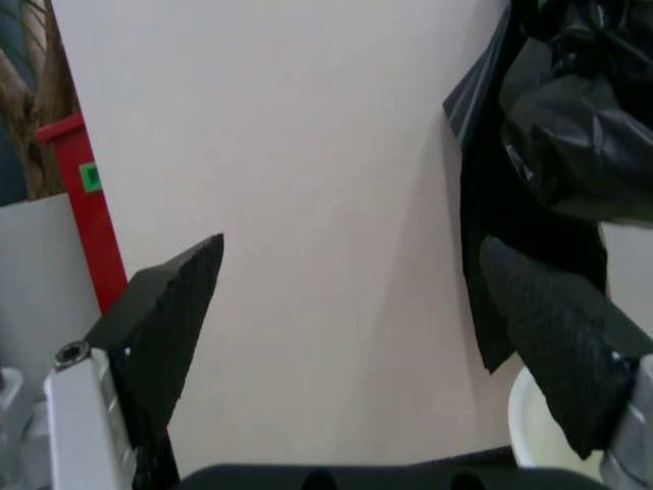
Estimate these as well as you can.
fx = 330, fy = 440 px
### Camera-to-point at (117, 365) range?
Looks like 3 in.

### Could you estimate how far the point at (529, 328) is from the camera?
About 4 in.

### The point at (117, 365) is how far from the point at (533, 428)?
roughly 14 in

### the depth at the point at (356, 114)?
18 in.

### Depth check: is the point at (501, 80) in front of the point at (535, 290) from the camera's point of view? Reply YES or NO.
NO

